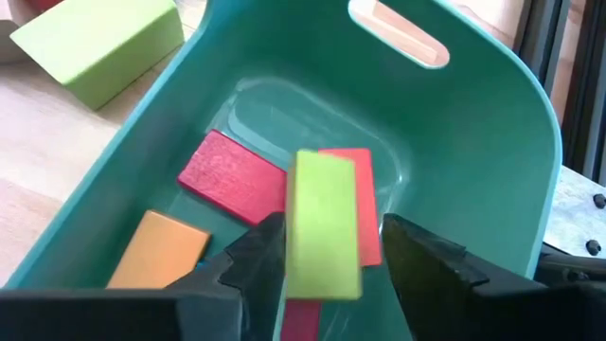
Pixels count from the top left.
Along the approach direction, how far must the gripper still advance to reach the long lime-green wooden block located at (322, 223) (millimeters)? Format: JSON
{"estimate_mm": 8}
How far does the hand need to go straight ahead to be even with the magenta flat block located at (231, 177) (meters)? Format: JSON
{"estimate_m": 0.040}
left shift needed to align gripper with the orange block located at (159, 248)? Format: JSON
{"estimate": true}
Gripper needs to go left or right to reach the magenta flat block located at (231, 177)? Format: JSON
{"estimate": "left"}
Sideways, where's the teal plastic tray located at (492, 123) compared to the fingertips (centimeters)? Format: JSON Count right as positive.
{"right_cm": 6.9}
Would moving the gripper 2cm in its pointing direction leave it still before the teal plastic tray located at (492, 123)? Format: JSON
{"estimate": true}
